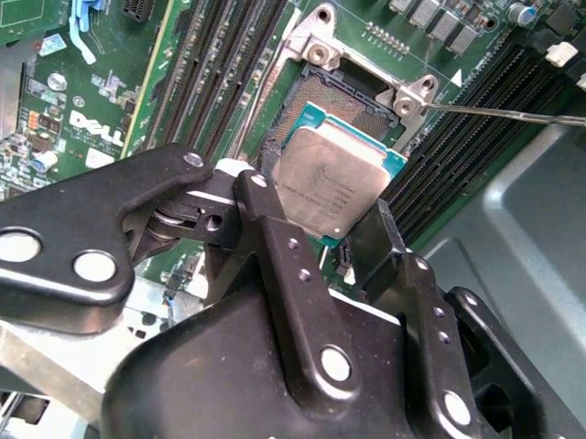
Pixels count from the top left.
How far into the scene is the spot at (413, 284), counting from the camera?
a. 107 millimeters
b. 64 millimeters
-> a
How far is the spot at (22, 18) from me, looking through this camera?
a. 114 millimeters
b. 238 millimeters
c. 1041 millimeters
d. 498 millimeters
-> a
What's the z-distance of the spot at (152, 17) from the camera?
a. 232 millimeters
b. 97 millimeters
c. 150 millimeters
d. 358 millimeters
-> c
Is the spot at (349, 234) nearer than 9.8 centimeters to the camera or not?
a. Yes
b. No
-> b
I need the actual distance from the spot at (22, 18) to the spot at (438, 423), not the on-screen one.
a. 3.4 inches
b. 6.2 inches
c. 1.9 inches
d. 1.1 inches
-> b
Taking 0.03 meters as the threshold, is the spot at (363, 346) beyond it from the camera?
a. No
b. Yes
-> b
